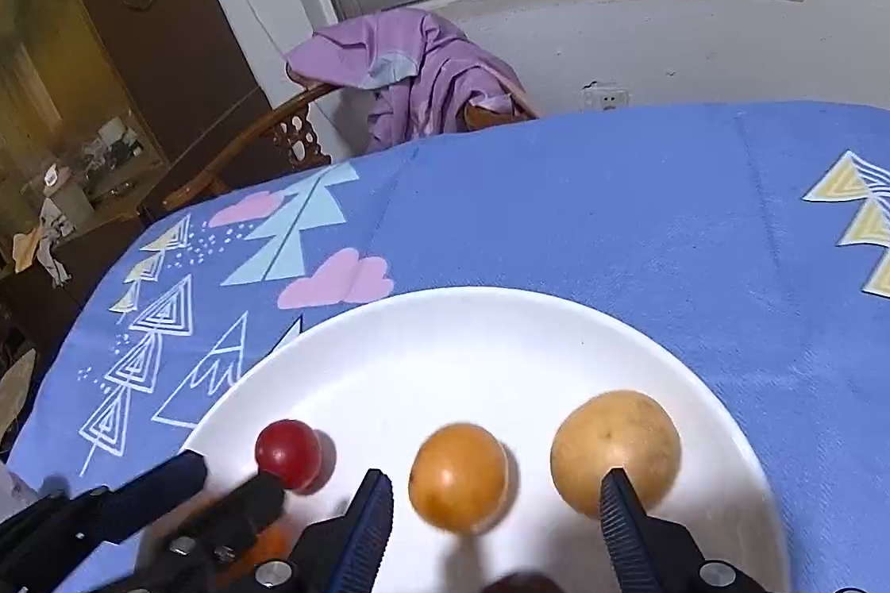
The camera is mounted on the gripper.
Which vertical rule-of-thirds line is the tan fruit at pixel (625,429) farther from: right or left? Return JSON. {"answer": "left"}
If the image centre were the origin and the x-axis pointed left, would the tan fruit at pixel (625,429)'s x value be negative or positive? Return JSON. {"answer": "negative"}
